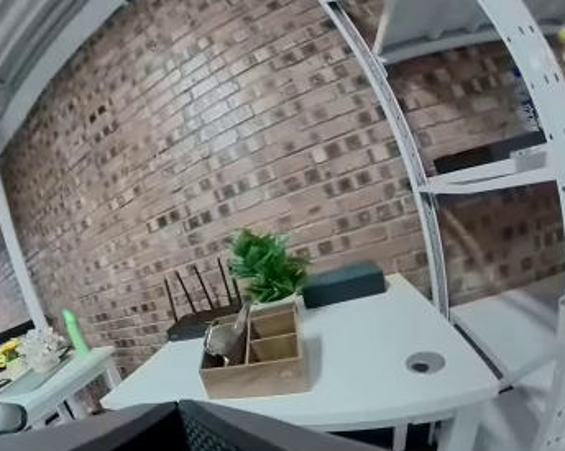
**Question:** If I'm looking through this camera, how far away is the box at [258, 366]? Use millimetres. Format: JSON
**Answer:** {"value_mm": 377}

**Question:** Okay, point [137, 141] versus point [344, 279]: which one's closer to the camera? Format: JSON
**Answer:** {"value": "point [344, 279]"}

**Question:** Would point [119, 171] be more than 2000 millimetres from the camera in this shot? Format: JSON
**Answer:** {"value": false}

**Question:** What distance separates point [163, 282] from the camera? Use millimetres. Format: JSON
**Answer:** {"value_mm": 994}

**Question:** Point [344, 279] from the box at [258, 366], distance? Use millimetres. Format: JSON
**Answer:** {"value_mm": 432}

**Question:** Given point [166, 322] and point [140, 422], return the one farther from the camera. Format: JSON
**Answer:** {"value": "point [166, 322]"}

